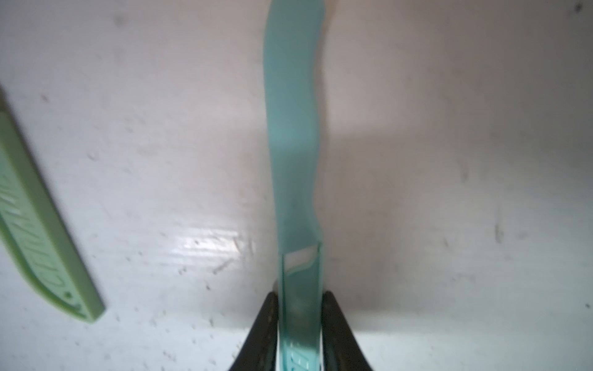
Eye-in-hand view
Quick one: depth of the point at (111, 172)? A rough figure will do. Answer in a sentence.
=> Judging by eye, the point at (111, 172) is 8cm from the camera.
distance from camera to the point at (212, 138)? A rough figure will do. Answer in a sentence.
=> Looking through the camera, the point at (212, 138) is about 8cm away.
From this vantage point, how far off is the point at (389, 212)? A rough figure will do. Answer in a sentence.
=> The point at (389, 212) appears at a camera distance of 9cm.
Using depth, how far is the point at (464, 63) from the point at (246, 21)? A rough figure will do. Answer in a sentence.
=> The vector from the point at (464, 63) to the point at (246, 21) has a length of 8cm.
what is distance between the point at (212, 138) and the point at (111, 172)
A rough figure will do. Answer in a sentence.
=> Measured point to point, the point at (212, 138) and the point at (111, 172) are 4cm apart.
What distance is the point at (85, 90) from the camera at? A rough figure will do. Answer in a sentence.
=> In camera coordinates, the point at (85, 90) has a depth of 7cm.
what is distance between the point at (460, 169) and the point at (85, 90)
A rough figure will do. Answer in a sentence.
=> distance from the point at (460, 169) to the point at (85, 90) is roughly 14cm
